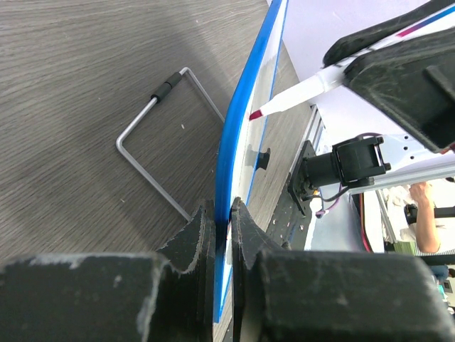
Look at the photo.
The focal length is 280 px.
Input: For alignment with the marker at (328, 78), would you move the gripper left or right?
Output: right
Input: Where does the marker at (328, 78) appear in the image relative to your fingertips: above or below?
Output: above
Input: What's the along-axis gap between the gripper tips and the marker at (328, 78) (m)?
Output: 0.029 metres
